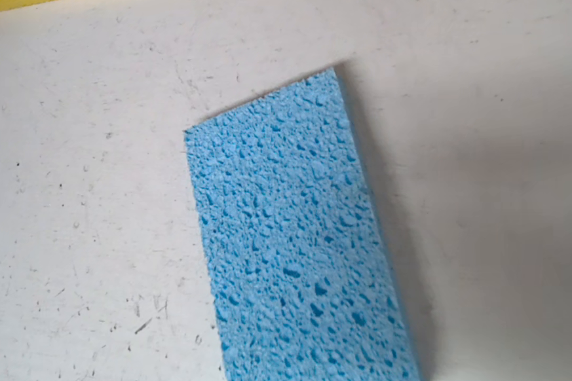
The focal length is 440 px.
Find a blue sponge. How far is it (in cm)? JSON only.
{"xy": [310, 321], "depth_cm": 16.6}
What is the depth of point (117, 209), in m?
0.228
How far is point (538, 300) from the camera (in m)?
0.151
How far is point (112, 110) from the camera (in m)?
0.240
